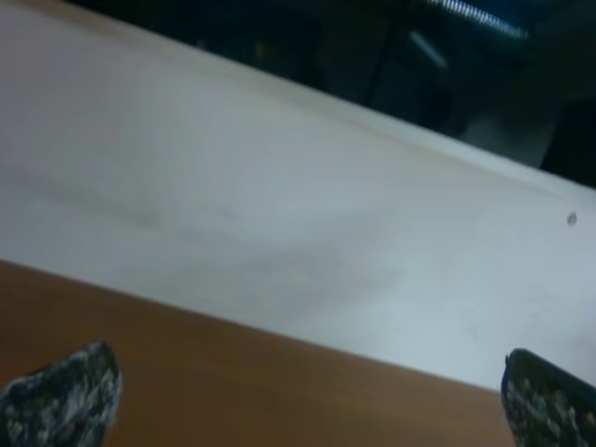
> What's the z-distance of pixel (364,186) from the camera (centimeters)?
62.3 cm
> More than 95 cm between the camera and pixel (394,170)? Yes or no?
No
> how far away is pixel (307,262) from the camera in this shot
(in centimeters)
64.7 cm
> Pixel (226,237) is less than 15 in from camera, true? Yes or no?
No
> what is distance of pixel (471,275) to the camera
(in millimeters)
660 mm
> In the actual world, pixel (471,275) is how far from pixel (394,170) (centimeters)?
22.3 cm
